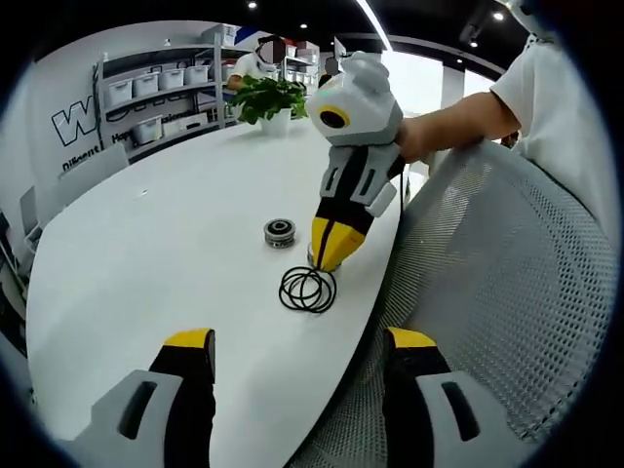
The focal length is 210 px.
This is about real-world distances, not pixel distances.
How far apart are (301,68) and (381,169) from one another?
496.0 cm

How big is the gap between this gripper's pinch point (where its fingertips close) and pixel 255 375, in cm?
7.9

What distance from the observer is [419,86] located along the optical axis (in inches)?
143.68

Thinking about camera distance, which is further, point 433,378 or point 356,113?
point 356,113

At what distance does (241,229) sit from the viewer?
29.7 centimetres

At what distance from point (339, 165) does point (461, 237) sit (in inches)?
6.02

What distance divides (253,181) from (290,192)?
0.103 m

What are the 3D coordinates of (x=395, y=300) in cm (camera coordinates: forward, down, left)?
(21.4, 7.2, -10.0)

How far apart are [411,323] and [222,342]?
0.182 m

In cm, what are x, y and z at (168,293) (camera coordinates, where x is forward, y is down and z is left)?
(19.8, 6.6, 16.7)

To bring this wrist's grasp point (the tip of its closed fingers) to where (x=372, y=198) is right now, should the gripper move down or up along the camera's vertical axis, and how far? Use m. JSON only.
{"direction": "up", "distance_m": 0.091}

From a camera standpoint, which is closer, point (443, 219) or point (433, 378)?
point (433, 378)

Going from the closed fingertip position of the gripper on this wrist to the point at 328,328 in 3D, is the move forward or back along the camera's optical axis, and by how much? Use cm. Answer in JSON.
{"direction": "forward", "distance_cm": 6.6}

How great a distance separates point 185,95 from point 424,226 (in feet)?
10.231

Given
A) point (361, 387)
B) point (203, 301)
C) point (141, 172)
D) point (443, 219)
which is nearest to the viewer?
point (361, 387)

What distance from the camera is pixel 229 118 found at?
227.2cm

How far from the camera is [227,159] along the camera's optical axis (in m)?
0.580

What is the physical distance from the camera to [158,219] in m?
0.317

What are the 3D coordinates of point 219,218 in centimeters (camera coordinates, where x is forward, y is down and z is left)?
(31.8, -3.2, 14.6)

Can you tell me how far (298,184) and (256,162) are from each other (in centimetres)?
20.0

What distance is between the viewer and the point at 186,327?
6.69 inches

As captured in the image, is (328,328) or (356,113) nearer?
(356,113)

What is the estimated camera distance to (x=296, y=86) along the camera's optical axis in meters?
0.746

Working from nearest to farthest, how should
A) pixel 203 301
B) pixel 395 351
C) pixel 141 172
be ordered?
pixel 395 351, pixel 203 301, pixel 141 172

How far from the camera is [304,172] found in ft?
1.556

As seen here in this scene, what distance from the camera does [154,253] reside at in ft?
0.814

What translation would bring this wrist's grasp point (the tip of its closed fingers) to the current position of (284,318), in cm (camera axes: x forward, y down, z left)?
(7.3, 1.9, 2.7)
